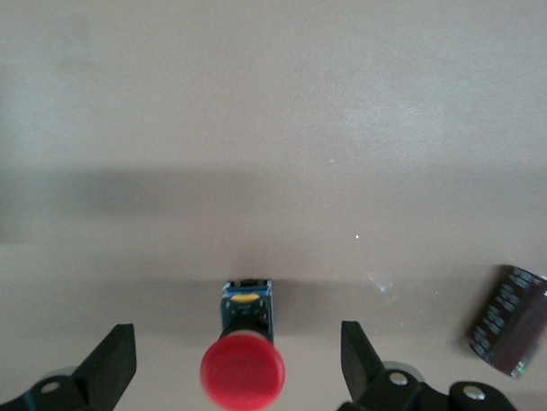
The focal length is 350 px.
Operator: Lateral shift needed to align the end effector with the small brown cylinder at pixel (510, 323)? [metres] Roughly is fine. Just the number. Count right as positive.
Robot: 0.16
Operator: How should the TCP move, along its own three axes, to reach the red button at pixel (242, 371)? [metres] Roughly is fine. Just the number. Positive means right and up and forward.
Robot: [0.00, -0.02, 0.00]
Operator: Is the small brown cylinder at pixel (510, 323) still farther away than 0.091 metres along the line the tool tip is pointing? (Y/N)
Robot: N.
